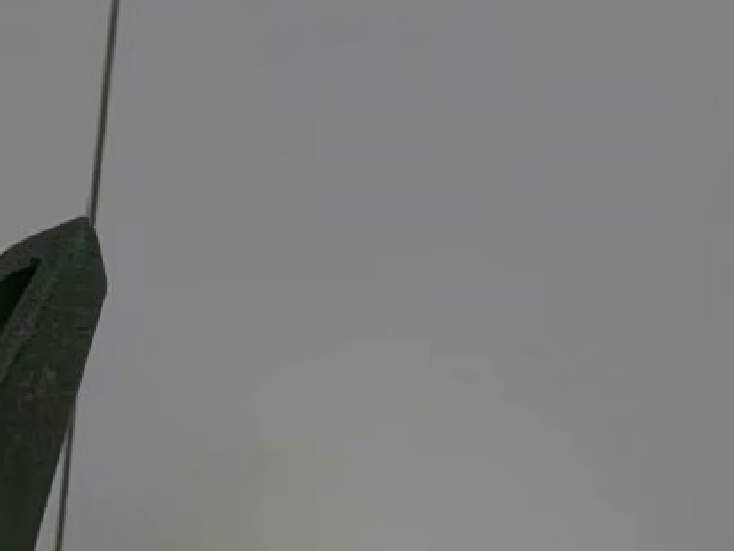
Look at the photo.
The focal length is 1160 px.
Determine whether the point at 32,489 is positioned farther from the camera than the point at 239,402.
No.
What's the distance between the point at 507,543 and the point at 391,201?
8.2 inches.
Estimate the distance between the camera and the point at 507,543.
25.1 inches.
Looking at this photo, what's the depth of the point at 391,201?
22.3 inches.
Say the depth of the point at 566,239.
22.6 inches.
